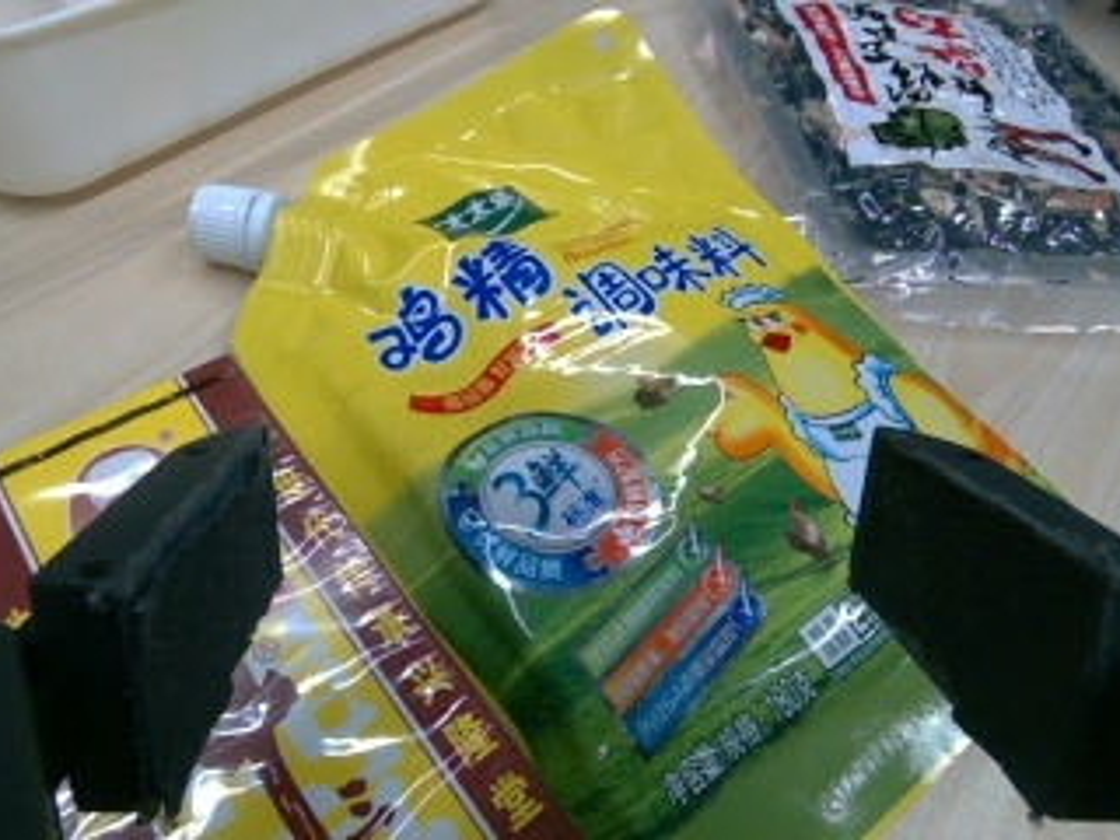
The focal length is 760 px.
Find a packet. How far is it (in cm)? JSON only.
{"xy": [579, 376], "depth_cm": 16.8}
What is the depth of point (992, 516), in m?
0.074
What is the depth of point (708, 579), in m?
0.139
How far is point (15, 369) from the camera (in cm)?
17.6
